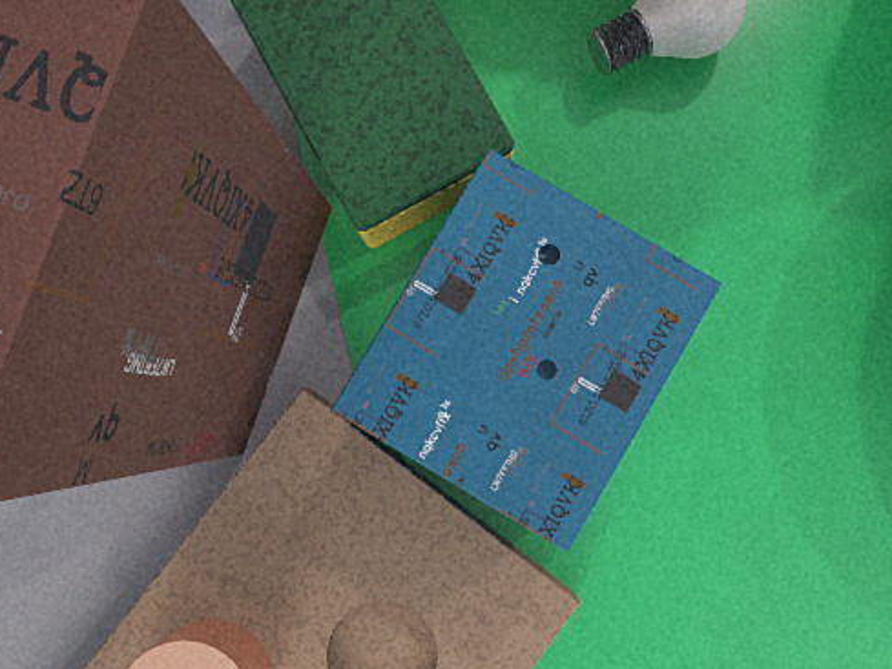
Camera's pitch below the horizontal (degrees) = 85
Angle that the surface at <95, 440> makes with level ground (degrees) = 90
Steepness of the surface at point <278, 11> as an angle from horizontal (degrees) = 0
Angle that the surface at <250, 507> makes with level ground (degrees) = 0
